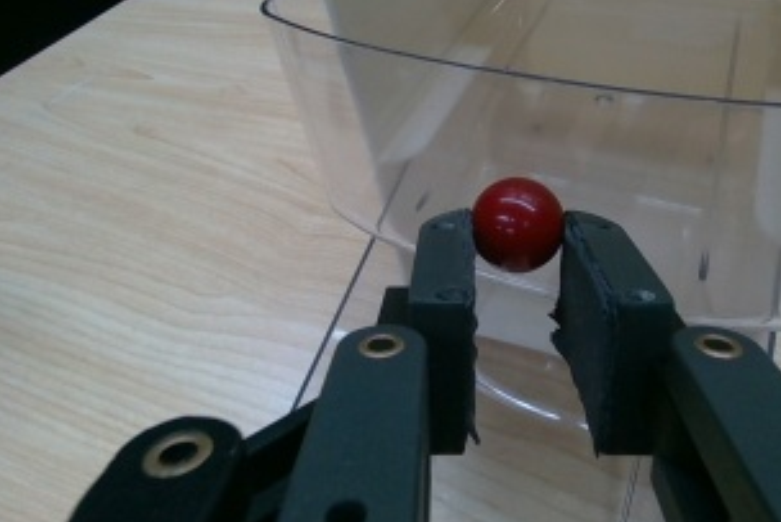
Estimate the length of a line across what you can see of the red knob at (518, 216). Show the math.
Real size ≈ 1.9 cm
Endpoints: (518, 178), (518, 271)
Size in the image = 271 − 178 = 93 px
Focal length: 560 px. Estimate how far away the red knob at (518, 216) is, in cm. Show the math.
Distance from the camera = focal length × real size ÷ size in the image = 560 × 1.9 ÷ 93 = 11.4 cm
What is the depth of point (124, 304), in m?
0.274
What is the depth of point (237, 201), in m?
0.318
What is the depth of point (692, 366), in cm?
6.8
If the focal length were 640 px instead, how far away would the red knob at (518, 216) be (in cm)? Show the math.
Distance from the camera = focal length × real size ÷ size in the image = 640 × 1.9 ÷ 93 = 13.1 cm
